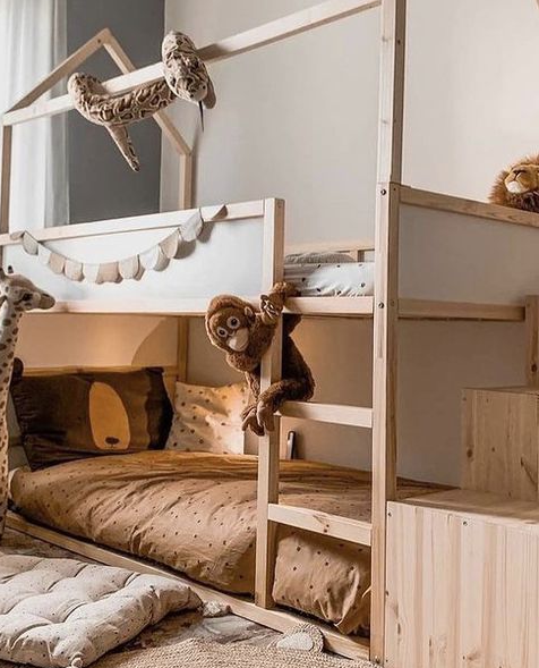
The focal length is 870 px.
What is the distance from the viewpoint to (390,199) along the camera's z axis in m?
1.86

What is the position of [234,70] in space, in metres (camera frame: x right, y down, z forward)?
(-0.14, -1.07, 3.54)

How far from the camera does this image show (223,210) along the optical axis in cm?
227

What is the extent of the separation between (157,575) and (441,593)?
90 cm

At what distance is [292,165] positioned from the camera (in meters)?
3.29

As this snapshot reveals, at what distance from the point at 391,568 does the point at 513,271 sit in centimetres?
85

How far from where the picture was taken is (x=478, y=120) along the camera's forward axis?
270 centimetres

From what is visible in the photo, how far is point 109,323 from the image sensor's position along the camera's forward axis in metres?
3.44

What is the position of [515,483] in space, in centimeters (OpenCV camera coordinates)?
(56, 34, 196)

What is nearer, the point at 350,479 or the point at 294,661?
the point at 294,661

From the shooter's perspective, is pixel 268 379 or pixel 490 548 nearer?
pixel 490 548

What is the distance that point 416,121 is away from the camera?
2885 mm

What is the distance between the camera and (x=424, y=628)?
70.1 inches

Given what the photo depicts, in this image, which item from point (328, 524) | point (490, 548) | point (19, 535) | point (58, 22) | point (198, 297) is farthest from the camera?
point (58, 22)

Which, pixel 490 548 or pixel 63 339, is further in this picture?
pixel 63 339

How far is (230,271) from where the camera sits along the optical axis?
227 cm

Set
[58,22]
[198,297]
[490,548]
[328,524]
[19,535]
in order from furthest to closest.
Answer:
[58,22], [19,535], [198,297], [328,524], [490,548]

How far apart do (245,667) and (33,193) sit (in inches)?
83.6

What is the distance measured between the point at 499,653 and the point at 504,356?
1.12 metres

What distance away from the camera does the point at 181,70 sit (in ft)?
7.61

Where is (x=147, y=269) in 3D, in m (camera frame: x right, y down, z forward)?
(-0.35, -0.19, 2.51)

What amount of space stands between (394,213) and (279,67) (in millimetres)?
1692

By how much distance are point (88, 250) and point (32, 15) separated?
1.17m
